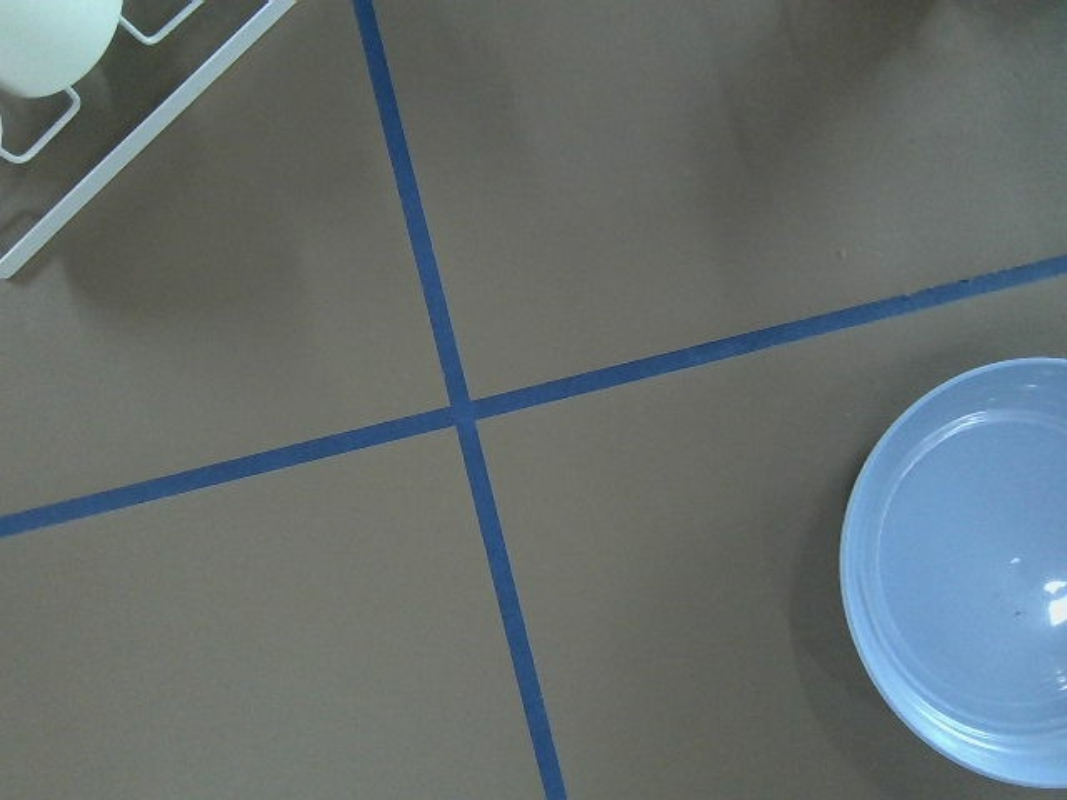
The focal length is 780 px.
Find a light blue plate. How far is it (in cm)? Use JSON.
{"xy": [982, 567], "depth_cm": 38.7}
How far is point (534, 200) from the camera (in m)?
0.392
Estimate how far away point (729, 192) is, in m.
0.395
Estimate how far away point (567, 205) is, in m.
0.393
